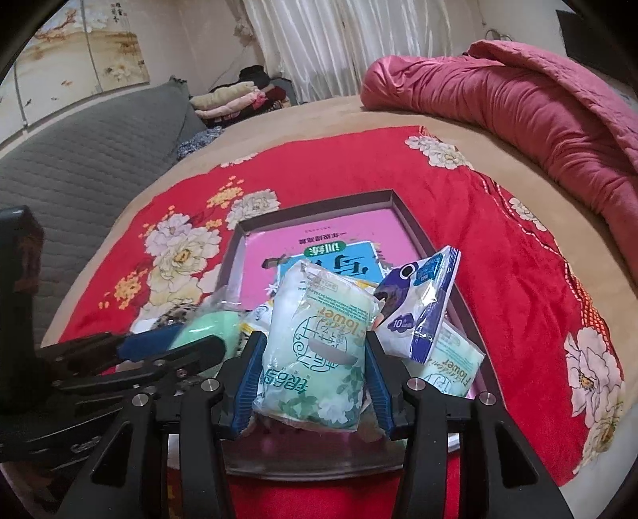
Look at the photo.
viewer distance to the surface at (230, 397)	7 cm.
viewer distance to the surface at (426, 268)	14 cm.
viewer distance to the surface at (511, 312)	17 cm.
viewer distance to the surface at (439, 172)	38 cm.
